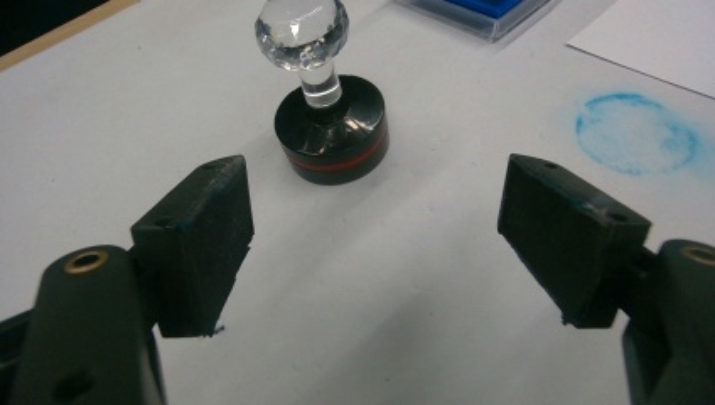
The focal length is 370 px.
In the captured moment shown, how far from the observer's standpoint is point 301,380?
0.427 ft

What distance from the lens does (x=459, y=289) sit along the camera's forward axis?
0.453ft

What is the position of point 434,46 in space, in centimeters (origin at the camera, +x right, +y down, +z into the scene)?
(4.6, -9.5, 22.2)

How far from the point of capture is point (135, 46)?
0.293 meters

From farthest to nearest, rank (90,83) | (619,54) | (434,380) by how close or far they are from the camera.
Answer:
(90,83), (619,54), (434,380)

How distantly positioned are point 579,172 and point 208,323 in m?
0.154

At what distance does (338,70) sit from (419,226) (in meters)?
0.123

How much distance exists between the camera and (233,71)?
0.809ft

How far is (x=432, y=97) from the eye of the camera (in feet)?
0.649

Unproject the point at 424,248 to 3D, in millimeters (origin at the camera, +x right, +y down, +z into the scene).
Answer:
(27, 19, 150)

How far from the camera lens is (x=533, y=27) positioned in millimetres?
215

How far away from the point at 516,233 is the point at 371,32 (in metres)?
0.189

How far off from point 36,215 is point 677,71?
0.344 meters

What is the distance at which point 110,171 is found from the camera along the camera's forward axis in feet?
0.698

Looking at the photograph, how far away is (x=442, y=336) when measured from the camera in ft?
0.426

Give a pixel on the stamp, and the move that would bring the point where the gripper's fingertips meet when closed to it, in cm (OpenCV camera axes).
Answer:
[331, 118], offset (-1.7, -3.3, 5.5)

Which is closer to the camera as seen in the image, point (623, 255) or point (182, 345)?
point (623, 255)

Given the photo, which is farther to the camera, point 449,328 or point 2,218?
point 2,218
